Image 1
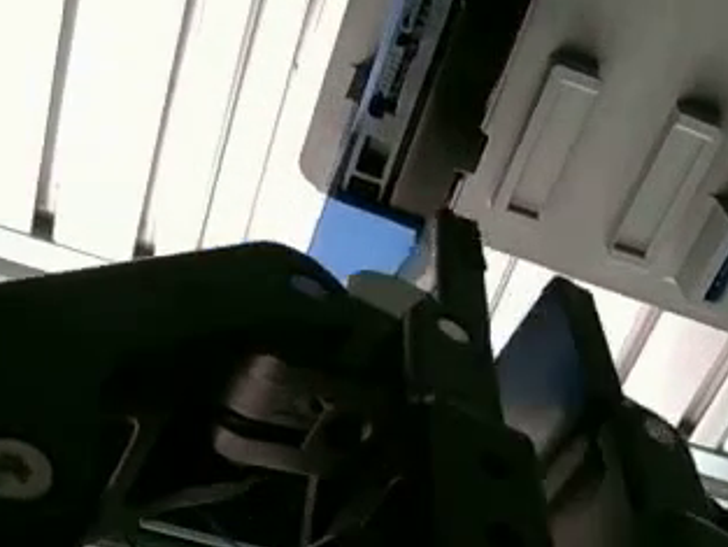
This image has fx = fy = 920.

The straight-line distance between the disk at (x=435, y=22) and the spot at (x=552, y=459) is 8.6 centimetres.
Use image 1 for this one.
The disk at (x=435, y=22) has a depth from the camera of 17.2 centimetres.
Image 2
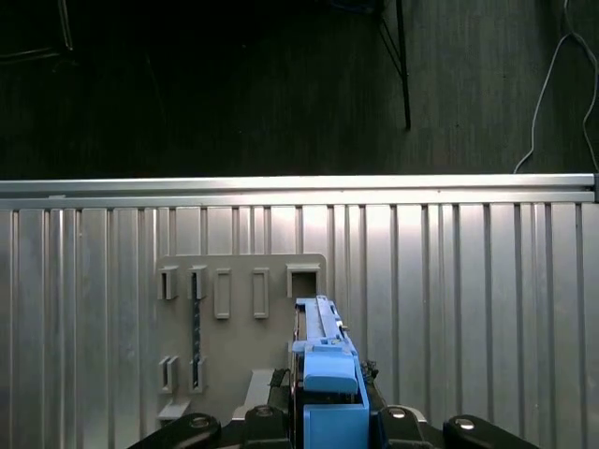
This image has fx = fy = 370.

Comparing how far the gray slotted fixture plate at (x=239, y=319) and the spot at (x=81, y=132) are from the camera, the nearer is the gray slotted fixture plate at (x=239, y=319).
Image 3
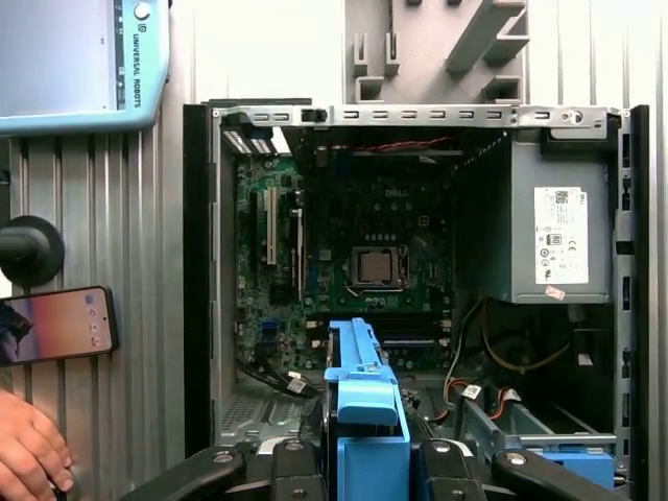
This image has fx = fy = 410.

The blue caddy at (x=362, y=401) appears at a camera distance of 12.5 centimetres.
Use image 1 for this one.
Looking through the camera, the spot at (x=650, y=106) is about 31.7 centimetres away.
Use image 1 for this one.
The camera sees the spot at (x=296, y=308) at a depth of 10.8 centimetres.
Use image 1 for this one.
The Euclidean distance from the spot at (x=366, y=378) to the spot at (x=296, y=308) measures 1.2 centimetres.
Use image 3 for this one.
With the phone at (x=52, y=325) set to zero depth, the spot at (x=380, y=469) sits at -35.1 centimetres.
